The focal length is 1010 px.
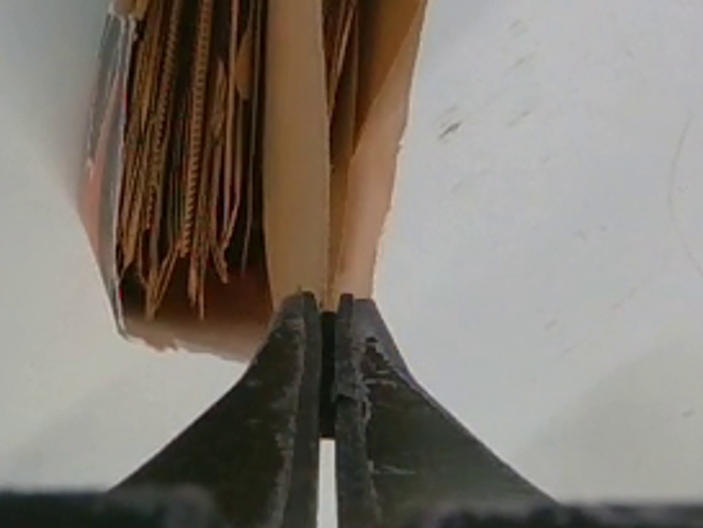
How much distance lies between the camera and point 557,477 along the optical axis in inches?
16.63

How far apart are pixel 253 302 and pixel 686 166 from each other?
238 millimetres

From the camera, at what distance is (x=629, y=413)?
42.7 centimetres

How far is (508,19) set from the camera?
1.205ft

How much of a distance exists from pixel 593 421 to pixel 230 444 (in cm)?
35.1

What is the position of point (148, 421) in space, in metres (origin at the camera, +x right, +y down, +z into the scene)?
(-0.072, 0.055, 0.358)

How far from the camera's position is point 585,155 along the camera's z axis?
0.392 meters

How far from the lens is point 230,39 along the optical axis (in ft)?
0.749

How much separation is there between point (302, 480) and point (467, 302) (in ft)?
1.009

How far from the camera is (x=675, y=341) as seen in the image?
42.6cm

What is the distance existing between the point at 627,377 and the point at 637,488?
52mm

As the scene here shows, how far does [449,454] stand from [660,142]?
0.338 meters

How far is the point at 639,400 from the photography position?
427 millimetres

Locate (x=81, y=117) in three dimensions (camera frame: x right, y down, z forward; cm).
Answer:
(-8.9, -4.8, 32.7)

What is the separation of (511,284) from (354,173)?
0.579 ft

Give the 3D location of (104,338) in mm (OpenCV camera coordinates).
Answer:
(-85, 25, 346)

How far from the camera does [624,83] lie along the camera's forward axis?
39.0cm

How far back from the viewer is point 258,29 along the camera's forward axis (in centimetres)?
23.1
